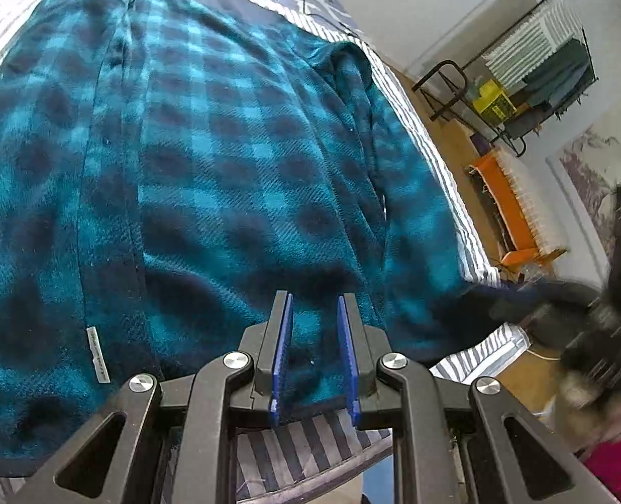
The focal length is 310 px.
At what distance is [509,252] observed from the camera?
182.4 cm

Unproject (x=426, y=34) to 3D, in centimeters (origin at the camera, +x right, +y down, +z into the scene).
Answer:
(102.3, -187.4, 207.7)

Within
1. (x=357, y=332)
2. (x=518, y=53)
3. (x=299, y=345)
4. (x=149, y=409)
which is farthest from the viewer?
(x=518, y=53)

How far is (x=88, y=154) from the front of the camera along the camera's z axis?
154 mm

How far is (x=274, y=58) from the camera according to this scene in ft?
1.201

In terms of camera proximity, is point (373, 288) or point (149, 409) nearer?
point (149, 409)

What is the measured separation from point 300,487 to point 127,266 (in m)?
0.187

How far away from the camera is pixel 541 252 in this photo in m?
1.579

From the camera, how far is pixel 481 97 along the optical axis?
2.261 m

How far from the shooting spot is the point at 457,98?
199.2cm

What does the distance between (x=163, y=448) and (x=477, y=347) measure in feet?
1.385

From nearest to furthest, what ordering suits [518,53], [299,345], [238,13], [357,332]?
1. [357,332]
2. [299,345]
3. [238,13]
4. [518,53]

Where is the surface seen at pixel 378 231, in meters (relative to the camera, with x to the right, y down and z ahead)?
(0.073, -0.022, 0.331)

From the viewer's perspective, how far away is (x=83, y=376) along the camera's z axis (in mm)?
120

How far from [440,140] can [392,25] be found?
105.1cm

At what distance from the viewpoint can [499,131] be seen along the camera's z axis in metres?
2.762

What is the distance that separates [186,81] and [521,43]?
8.910ft

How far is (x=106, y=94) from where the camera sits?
0.177 meters

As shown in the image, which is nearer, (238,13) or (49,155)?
(49,155)

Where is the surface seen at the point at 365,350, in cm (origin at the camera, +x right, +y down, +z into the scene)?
(1.8, 3.2, 9.6)

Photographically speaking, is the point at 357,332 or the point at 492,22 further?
the point at 492,22

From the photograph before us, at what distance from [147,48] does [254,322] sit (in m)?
0.285

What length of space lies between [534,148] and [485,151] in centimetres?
214.2
